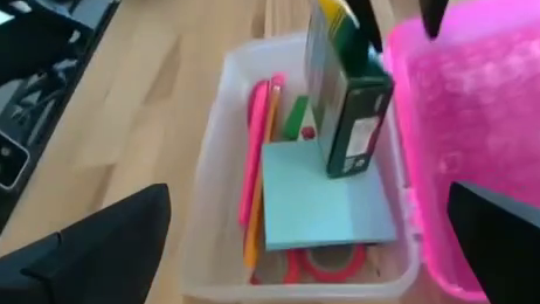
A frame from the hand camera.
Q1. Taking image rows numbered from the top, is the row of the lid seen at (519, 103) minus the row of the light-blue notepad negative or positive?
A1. Negative.

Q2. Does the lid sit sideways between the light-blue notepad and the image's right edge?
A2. Yes.

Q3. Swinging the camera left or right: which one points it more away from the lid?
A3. Left.

